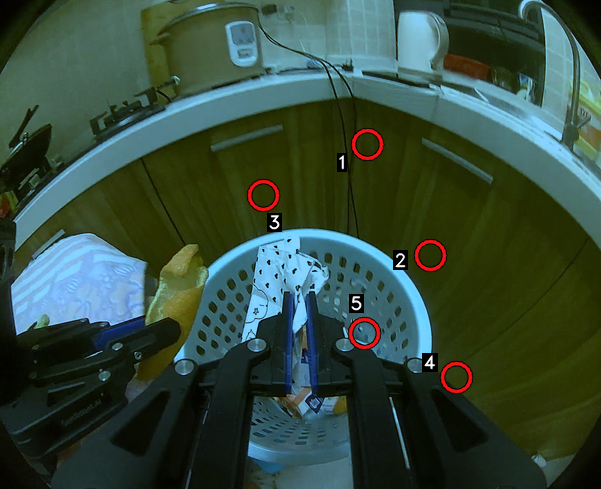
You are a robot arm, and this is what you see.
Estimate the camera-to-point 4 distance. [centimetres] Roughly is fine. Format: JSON {"result_cm": 44}
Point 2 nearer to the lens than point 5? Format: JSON {"result": false}
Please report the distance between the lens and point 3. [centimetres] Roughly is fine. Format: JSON {"result_cm": 50}
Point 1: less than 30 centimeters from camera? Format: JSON {"result": false}
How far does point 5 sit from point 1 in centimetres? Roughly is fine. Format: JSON {"result_cm": 39}
